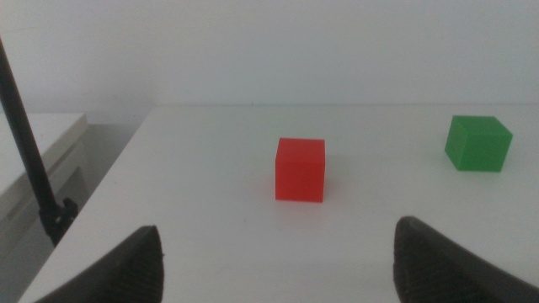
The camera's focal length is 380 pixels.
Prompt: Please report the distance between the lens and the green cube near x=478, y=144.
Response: 45.3 centimeters

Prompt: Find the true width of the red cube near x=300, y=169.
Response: 5.1 centimeters

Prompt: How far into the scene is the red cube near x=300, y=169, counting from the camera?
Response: 40.2 centimeters

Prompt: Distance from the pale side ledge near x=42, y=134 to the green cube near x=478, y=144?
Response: 60.1 centimeters

